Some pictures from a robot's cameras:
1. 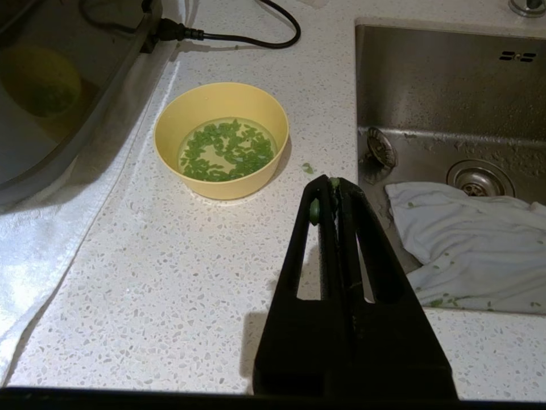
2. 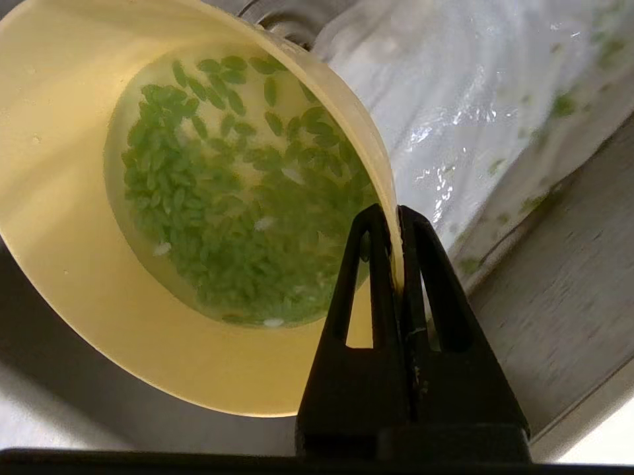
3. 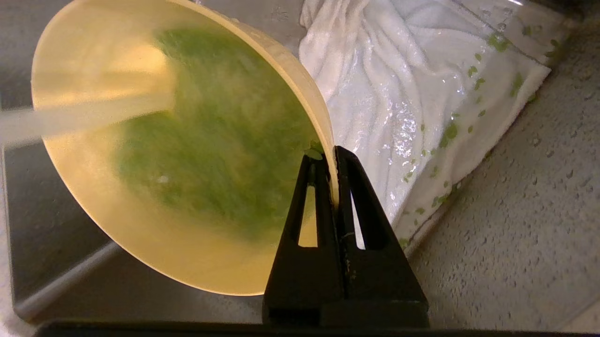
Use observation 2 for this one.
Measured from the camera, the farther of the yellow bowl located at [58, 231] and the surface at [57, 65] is the yellow bowl located at [58, 231].
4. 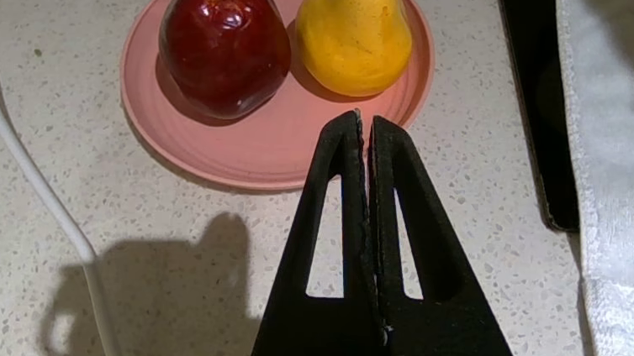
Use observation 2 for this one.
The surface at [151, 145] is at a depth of 181 mm.
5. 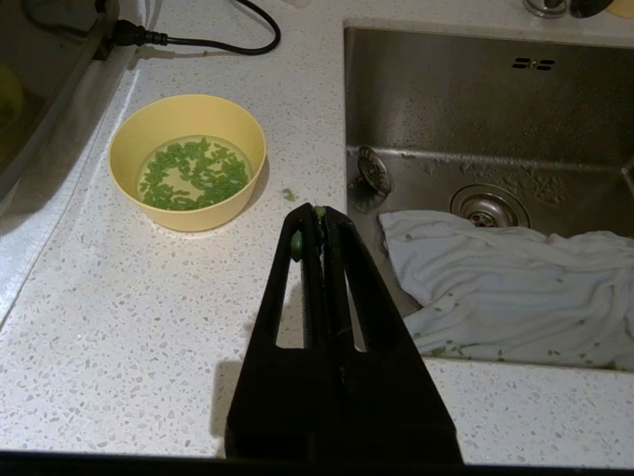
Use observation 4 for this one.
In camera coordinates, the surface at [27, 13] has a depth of 391 mm.
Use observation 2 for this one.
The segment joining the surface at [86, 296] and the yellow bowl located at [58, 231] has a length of 30 mm.
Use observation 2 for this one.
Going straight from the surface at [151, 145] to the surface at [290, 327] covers 97 mm.
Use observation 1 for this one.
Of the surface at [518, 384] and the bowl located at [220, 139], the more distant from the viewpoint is the bowl located at [220, 139].
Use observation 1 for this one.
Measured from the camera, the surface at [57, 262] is 340 mm away.
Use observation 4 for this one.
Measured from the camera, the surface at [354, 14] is 307 mm away.
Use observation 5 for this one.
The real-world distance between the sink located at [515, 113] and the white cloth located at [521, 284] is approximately 214 mm.
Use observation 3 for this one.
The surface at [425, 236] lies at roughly 371 mm from the camera.
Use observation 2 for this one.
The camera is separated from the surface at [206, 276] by 196 mm.
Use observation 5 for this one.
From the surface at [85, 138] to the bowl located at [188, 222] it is 152 mm.
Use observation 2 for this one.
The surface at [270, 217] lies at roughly 175 mm from the camera.
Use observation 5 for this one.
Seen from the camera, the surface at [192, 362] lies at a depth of 287 mm.
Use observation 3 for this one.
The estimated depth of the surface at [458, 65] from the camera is 337 mm.
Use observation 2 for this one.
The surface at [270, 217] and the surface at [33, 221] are 92 mm apart.
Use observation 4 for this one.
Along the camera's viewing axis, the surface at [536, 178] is 317 mm out.
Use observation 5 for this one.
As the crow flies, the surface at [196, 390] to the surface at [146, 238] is 129 mm.
